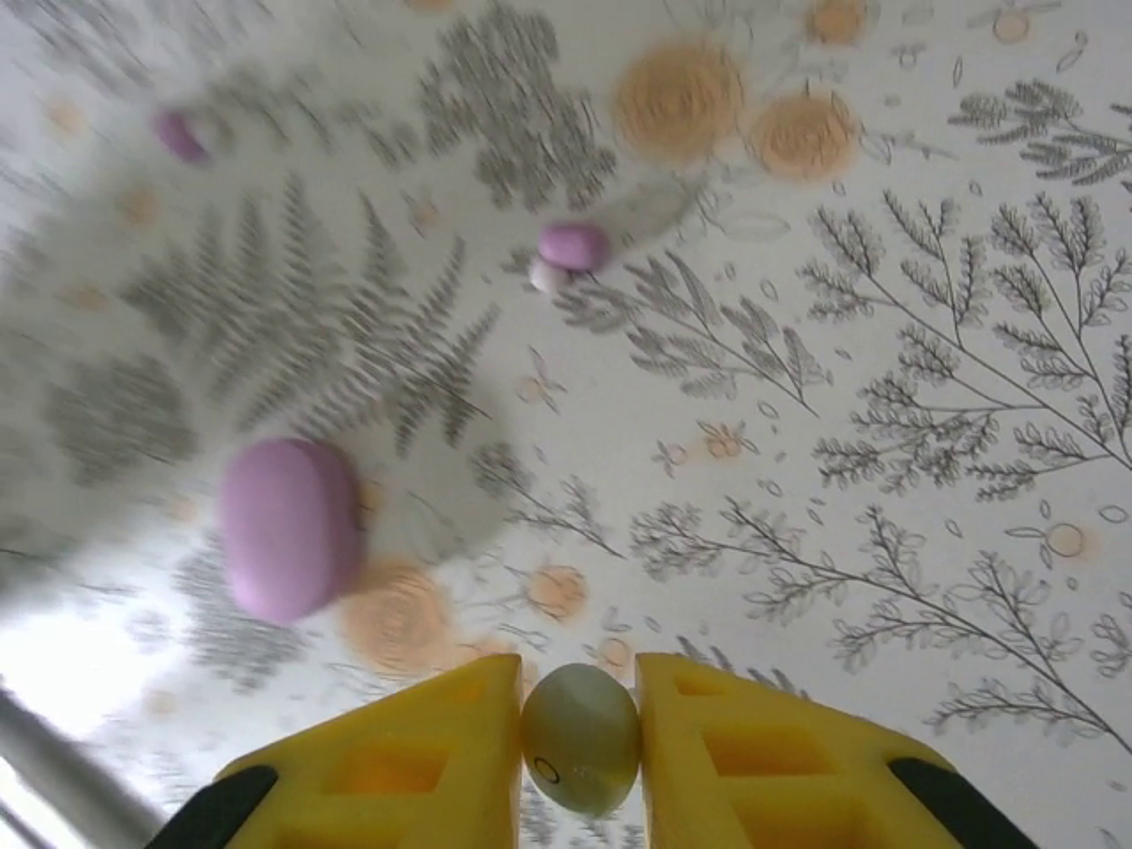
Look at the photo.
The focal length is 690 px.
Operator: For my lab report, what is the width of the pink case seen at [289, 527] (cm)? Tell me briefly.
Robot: The pink case seen at [289, 527] is roughly 4.3 cm across.
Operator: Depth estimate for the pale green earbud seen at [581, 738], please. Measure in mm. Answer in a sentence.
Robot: Seen from the camera, the pale green earbud seen at [581, 738] lies at a depth of 83 mm.
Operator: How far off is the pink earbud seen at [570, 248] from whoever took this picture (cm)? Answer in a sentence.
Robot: In camera coordinates, the pink earbud seen at [570, 248] has a depth of 21.4 cm.
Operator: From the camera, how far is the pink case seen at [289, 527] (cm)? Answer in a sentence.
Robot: The depth of the pink case seen at [289, 527] is 21.5 cm.
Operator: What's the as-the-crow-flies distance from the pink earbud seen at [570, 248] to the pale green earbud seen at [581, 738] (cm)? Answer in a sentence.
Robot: Taking depth into account, the pink earbud seen at [570, 248] and the pale green earbud seen at [581, 738] are 16.0 cm apart.
